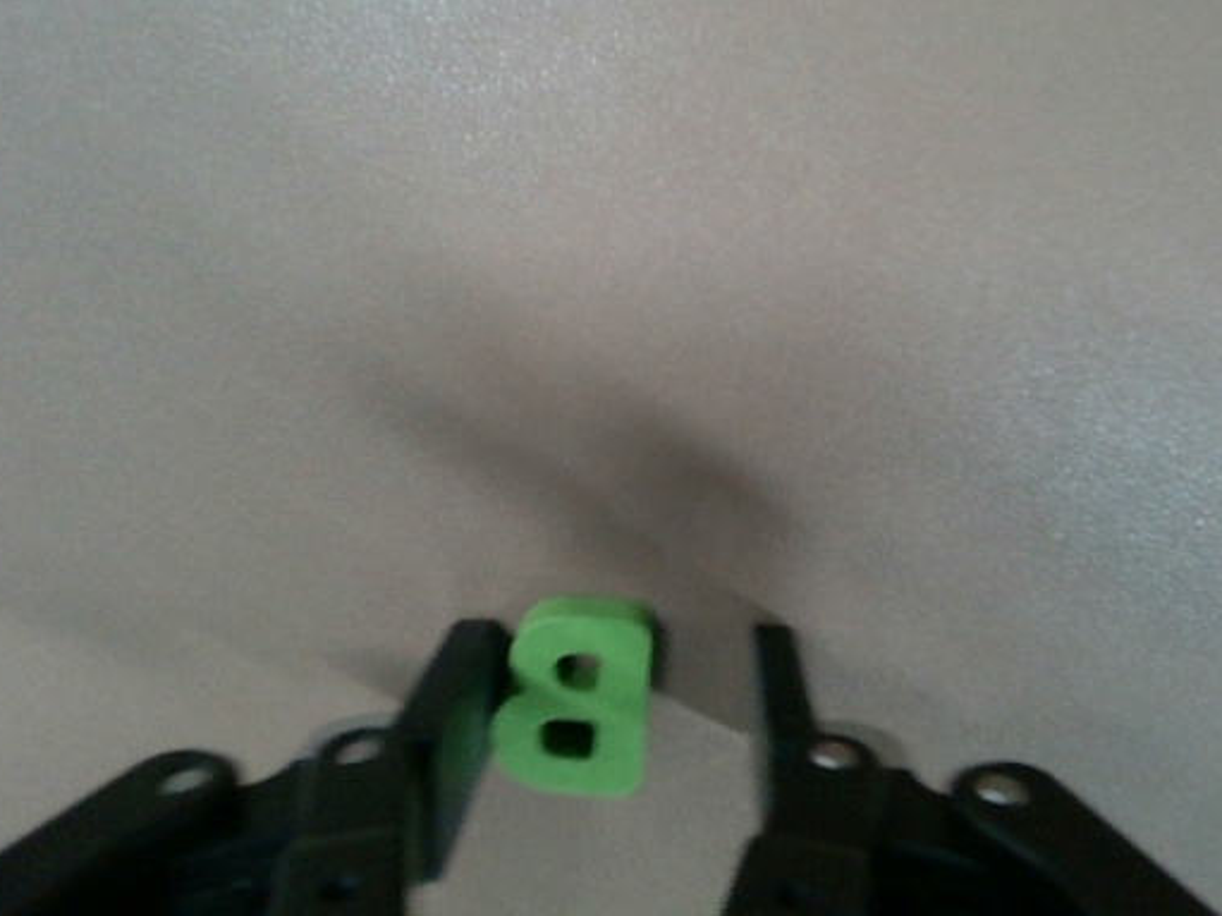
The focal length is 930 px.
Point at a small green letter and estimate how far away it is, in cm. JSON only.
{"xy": [567, 735], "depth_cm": 15.3}
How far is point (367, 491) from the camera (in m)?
0.150
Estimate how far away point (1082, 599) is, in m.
0.153
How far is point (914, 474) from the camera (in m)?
0.150
